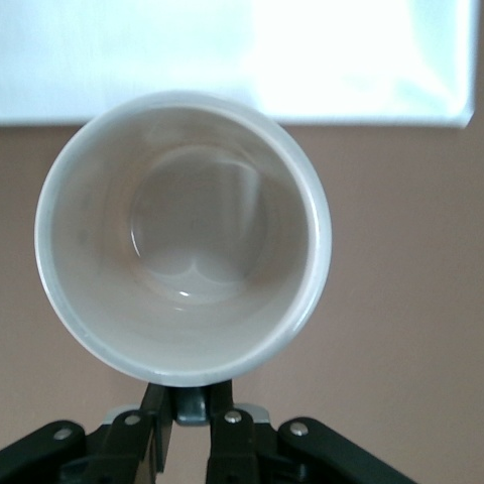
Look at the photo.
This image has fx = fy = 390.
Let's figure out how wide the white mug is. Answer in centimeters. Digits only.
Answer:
10
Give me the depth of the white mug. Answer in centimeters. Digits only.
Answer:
21
